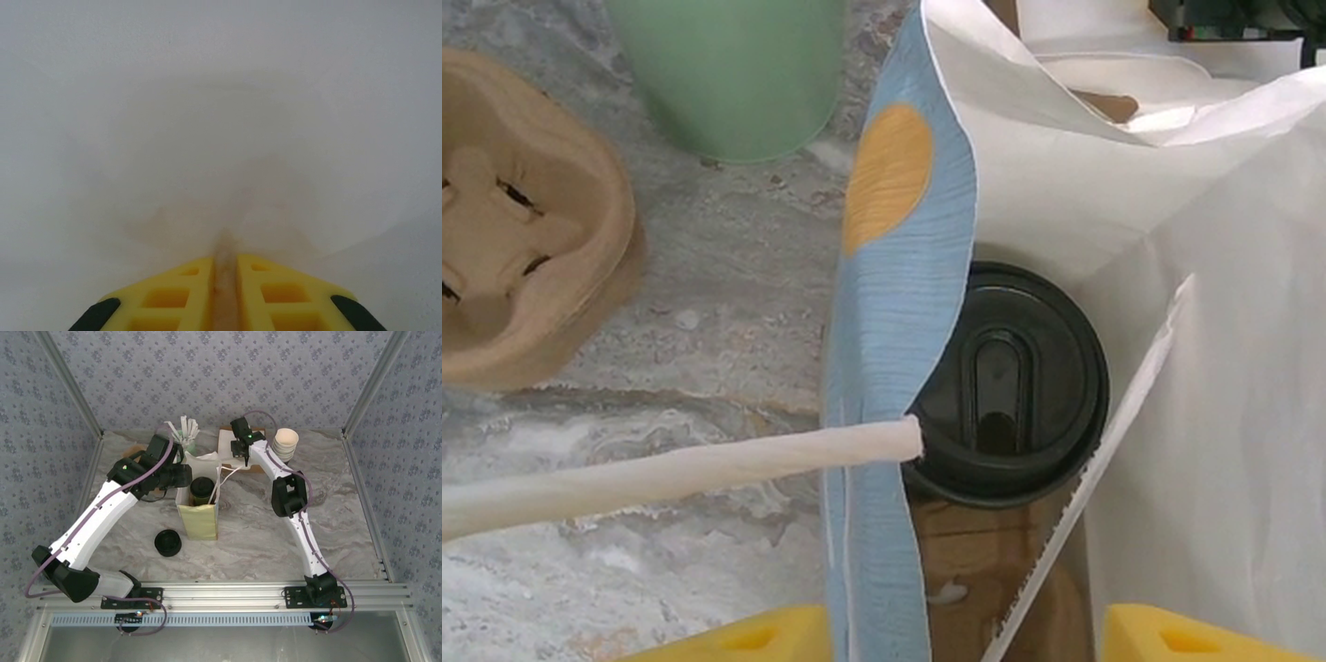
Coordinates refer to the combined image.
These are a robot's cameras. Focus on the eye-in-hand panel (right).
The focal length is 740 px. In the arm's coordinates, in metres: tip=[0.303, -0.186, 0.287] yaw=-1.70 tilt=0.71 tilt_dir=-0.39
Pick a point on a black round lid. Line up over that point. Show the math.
Black round lid: pixel (1003, 381)
Spot straight below the gripper: (841, 570)
Offset right in the picture ≈ 0.045 m
Offset up in the picture ≈ 0.066 m
Picture right, in the arm's axes = (cos(yaw), sin(yaw)) = (cos(-1.70), sin(-1.70)) = (-0.129, -0.992)
Picture up, in the arm's axes = (-sin(yaw), cos(yaw)) = (0.992, -0.129)
Move = offset right × picture right + offset up × picture up = 0.045 × (-0.129, -0.992) + 0.066 × (0.992, -0.129) = (0.060, -0.053) m
Target = tip + move = (0.303, -0.186) + (0.060, -0.053) = (0.363, -0.239) m
Length of the move = √(0.060² + (-0.053)²) = 0.080 m
Lined up to begin with (within 0.02 m)? 0.080 ≥ 0.02, so no
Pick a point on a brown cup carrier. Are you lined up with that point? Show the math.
Brown cup carrier: pixel (469, 228)
Spot straight below the gripper: (841, 570)
Offset right in the picture ≈ -0.154 m
Offset up in the picture ≈ 0.132 m
Picture right, in the arm's axes = (cos(yaw), sin(yaw)) = (cos(-1.70), sin(-1.70)) = (-0.129, -0.992)
Picture up, in the arm's axes = (-sin(yaw), cos(yaw)) = (0.992, -0.129)
Move = offset right × picture right + offset up × picture up = -0.154 × (-0.129, -0.992) + 0.132 × (0.992, -0.129) = (0.151, 0.136) m
Target = tip + move = (0.303, -0.186) + (0.151, 0.136) = (0.454, -0.050) m
Length of the move = √(0.151² + 0.136²) = 0.203 m
Lined up (within 0.02 m)? 0.203 ≥ 0.02, so no
